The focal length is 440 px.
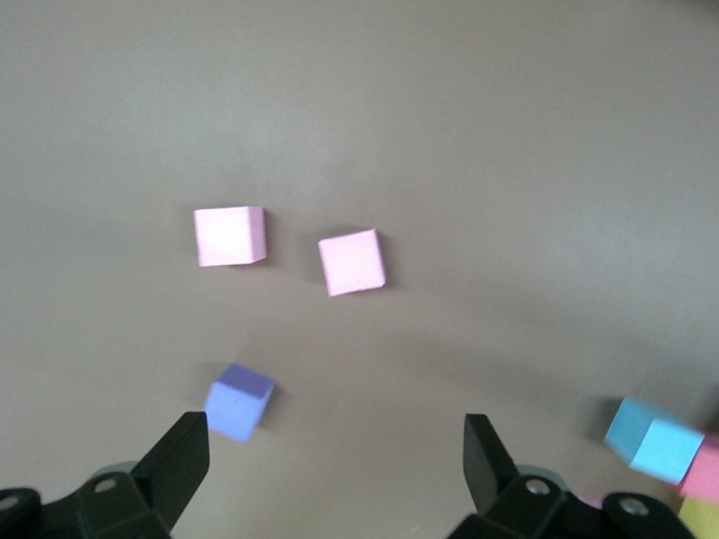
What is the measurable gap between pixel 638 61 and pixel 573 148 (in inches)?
4.60

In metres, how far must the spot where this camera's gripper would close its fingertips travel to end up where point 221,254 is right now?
0.36

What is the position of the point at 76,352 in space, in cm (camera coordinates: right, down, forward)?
(-38.0, 10.3, 57.3)

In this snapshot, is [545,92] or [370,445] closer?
[545,92]

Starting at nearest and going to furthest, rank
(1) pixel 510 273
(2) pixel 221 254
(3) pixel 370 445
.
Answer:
(2) pixel 221 254 < (1) pixel 510 273 < (3) pixel 370 445

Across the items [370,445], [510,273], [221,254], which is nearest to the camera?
[221,254]

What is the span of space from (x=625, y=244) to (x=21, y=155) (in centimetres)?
74.7

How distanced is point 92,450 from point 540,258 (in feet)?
2.11

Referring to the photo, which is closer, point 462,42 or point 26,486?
point 462,42

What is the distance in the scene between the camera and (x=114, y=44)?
1.689 ft

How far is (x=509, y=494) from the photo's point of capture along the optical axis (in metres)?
0.10

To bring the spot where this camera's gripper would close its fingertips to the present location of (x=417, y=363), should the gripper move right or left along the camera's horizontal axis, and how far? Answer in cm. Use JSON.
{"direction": "right", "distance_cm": 7.9}

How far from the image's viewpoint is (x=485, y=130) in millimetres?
507

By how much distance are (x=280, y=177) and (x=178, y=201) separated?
0.434 ft

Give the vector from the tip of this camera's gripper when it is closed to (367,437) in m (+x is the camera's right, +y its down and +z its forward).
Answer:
(0.017, 0.151, 0.403)

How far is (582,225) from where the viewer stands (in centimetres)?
51.5

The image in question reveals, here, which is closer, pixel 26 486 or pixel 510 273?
pixel 510 273

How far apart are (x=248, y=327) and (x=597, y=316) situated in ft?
1.42

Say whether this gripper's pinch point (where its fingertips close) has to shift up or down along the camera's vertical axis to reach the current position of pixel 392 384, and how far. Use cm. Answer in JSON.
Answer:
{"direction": "down", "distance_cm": 7.8}

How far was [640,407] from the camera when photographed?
0.52m

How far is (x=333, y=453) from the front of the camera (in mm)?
574

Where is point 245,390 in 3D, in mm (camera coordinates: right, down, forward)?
(-140, 138, 517)

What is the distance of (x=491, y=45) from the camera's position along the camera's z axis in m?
0.49

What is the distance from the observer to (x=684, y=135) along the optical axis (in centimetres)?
49.5

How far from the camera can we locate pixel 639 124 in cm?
49.6

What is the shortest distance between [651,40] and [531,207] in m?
0.22

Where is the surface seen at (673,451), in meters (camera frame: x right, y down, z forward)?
(0.347, 0.199, 0.482)
